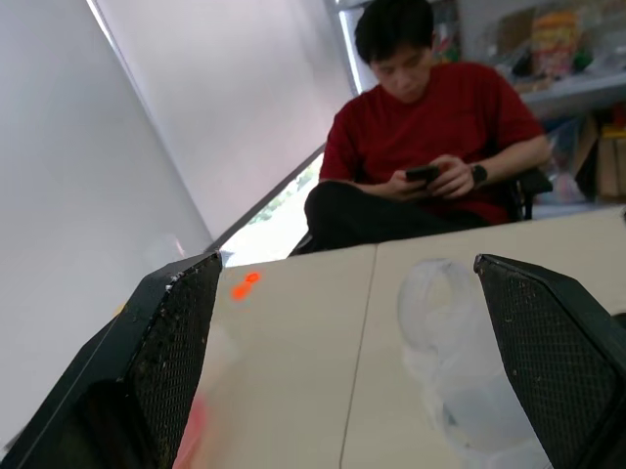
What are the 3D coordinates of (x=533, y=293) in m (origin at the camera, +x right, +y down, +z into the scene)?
(0.045, 0.011, 0.077)

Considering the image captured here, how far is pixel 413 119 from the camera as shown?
1.024 m

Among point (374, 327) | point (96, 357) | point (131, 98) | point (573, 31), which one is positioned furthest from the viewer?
point (573, 31)

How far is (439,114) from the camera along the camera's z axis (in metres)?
1.005

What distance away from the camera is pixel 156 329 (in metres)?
0.065

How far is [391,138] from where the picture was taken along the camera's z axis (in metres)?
1.043

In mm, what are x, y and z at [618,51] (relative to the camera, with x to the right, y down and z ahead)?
(988, -602, 1226)

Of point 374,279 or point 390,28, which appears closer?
point 374,279

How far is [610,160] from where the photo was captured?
127.2cm

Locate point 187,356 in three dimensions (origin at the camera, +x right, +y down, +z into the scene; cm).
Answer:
(-2.5, 2.4, 7.7)

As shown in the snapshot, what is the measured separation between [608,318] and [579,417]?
1.8cm

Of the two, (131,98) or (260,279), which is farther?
(131,98)

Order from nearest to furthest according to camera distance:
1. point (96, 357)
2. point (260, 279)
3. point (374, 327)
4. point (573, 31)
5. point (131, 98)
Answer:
point (96, 357), point (374, 327), point (260, 279), point (131, 98), point (573, 31)

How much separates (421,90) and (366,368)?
2.687 feet

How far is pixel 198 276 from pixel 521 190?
1017 mm

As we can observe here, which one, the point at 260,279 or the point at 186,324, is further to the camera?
the point at 260,279

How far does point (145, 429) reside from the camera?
0.203ft

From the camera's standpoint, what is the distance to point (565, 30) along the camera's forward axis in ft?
4.190

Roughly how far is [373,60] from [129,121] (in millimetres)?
605

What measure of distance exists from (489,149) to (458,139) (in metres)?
0.111

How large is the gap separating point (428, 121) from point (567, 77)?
0.691 m

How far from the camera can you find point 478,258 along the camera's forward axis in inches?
4.14

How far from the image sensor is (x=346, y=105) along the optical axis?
1.114m
